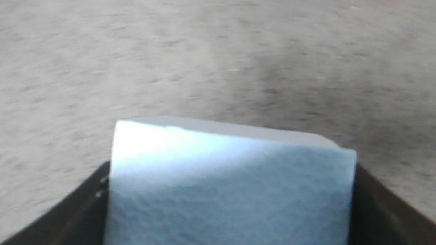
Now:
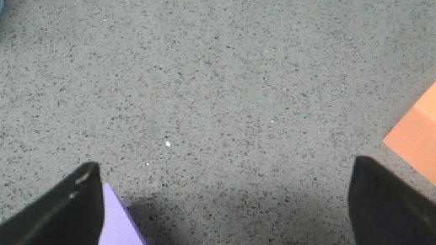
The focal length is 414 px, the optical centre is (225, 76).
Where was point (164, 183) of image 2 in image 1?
out of view
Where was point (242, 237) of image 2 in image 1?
out of view
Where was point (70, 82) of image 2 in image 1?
out of view
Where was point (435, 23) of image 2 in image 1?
out of view
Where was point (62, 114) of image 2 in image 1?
out of view
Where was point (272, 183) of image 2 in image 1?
out of view
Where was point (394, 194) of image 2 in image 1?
on the gripper
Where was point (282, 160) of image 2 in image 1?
out of view
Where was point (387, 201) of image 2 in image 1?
on the gripper
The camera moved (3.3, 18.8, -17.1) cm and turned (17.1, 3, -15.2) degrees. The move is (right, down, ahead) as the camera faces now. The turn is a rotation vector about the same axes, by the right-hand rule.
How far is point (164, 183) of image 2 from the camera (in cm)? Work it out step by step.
Same point in image 1: out of view, so can't triangulate
Estimated depth ≈ 30.2 cm
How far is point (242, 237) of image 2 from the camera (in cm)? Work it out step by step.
Same point in image 1: out of view, so can't triangulate
Estimated depth ≈ 28.6 cm
